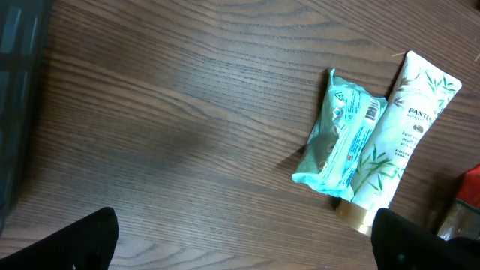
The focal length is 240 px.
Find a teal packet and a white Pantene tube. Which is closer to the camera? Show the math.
Teal packet: pixel (352, 109), depth ≈ 24.6 cm
White Pantene tube: pixel (425, 88), depth ≈ 27.5 cm
Comparison: 24.6 < 27.5
Closer: teal packet
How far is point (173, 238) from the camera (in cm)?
26.4
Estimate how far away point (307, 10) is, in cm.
24.3
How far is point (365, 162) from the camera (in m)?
0.267
